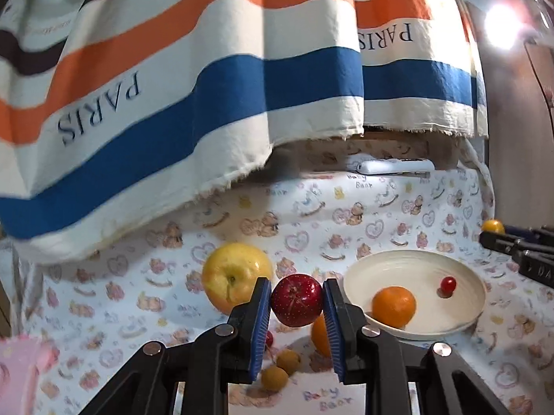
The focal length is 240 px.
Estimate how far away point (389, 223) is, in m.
0.387
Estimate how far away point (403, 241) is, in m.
0.406
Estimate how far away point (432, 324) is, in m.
0.226
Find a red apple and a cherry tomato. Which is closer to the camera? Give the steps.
Red apple: pixel (296, 299), depth ~ 10.9 cm
Cherry tomato: pixel (448, 285), depth ~ 26.5 cm
Depths: 10.9 < 26.5
Closer to the camera: red apple
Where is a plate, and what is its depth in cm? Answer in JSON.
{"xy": [464, 302], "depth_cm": 24.6}
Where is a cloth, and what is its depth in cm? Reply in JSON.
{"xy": [413, 220], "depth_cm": 40.2}
